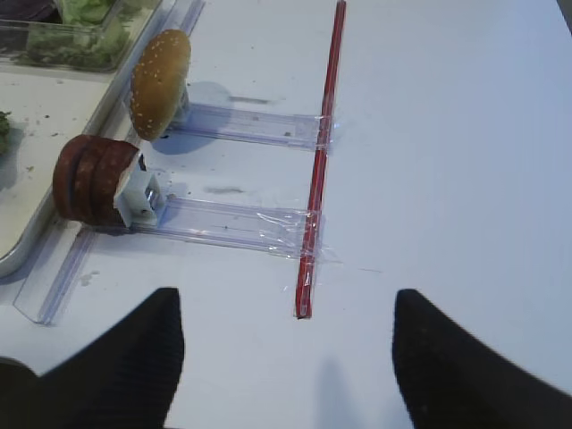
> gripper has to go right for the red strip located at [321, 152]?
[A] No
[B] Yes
B
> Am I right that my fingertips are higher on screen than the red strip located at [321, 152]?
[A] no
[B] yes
A
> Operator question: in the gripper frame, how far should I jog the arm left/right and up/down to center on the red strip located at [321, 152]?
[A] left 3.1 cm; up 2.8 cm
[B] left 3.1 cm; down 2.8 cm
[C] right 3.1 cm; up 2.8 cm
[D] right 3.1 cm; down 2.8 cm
D
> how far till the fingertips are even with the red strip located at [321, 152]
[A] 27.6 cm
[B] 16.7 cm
A
